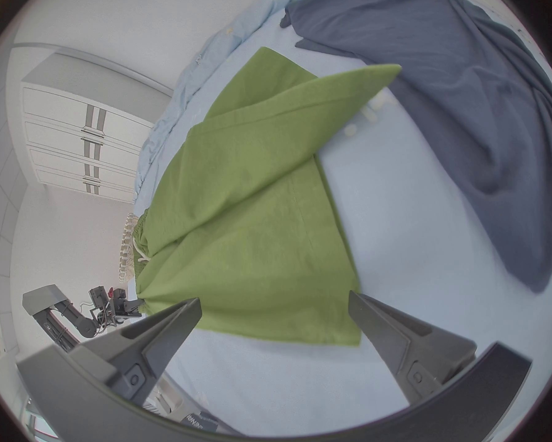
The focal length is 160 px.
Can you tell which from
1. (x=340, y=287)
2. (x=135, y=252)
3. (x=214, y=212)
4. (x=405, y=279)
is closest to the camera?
(x=405, y=279)

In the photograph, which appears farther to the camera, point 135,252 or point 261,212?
point 135,252

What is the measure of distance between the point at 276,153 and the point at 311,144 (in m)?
0.03

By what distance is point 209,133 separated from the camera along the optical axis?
0.15m

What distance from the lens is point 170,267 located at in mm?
212

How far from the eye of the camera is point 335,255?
0.327ft

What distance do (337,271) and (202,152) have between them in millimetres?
173

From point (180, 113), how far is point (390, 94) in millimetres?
718

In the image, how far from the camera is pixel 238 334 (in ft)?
0.41

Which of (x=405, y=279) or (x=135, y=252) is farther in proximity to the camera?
(x=135, y=252)

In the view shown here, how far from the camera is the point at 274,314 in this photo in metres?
0.12

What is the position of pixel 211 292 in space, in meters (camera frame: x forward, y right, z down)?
(0.155, -0.068, 0.077)

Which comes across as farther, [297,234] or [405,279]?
[297,234]

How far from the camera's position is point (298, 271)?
11.3 centimetres

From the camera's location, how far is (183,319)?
67 millimetres

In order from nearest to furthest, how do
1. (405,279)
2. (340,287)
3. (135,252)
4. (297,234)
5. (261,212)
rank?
(405,279) → (340,287) → (297,234) → (261,212) → (135,252)

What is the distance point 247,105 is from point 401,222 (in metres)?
0.16

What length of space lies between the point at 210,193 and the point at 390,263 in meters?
0.17

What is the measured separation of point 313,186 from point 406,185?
62 mm

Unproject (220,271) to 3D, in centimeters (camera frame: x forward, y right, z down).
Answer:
(14.9, -5.4, 5.0)

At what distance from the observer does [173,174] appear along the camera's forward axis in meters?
0.19

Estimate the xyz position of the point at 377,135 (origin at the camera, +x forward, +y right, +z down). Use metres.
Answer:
(0.095, 0.073, -0.060)

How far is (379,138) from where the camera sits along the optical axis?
0.09 metres
